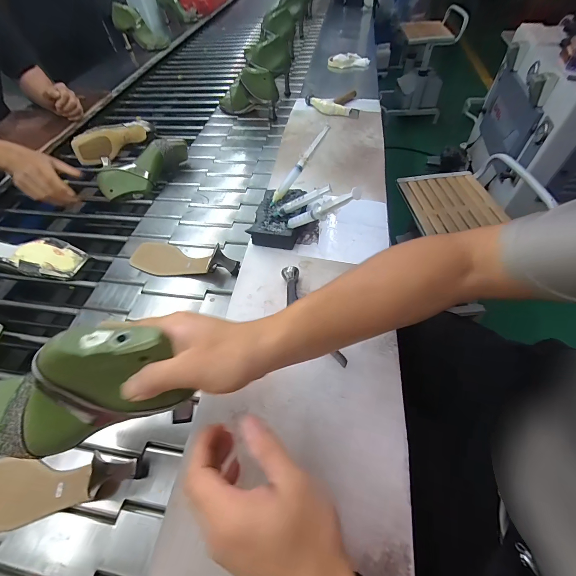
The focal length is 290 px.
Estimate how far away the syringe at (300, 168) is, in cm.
51.9
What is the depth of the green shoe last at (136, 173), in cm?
72.8
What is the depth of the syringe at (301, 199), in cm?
48.8
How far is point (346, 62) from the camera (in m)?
1.01
